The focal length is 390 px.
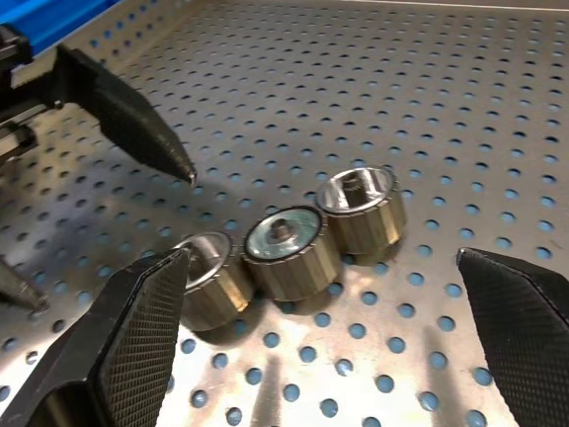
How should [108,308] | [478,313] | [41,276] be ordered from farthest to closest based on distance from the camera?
[41,276] > [478,313] > [108,308]

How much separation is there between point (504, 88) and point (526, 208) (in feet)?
0.31

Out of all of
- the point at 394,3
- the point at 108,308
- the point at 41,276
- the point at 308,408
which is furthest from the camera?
the point at 394,3

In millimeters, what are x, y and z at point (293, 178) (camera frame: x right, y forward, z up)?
(5, 208, 18)

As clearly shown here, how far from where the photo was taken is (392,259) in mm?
165

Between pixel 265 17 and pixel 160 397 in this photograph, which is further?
pixel 265 17

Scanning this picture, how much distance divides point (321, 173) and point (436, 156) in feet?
0.20

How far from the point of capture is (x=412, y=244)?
0.17 meters

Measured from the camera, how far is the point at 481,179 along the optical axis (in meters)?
0.19

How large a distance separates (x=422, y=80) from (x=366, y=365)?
0.19 m

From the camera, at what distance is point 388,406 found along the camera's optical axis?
12.8 cm

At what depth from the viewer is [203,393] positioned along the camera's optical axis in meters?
0.14

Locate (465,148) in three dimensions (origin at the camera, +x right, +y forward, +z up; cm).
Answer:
(9.4, 20.3, 3.3)

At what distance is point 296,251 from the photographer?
0.474 ft

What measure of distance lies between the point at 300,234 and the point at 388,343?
0.169ft

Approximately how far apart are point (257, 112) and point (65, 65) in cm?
11.9

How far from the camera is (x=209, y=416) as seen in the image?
13.5cm

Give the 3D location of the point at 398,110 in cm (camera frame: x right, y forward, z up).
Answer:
(6.8, 23.2, 6.1)

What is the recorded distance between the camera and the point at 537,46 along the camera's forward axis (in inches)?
10.06

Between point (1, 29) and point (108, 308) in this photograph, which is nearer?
point (108, 308)

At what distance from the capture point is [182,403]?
13.9 cm

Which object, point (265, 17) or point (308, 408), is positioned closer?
point (308, 408)

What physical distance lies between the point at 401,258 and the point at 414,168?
2.24 inches
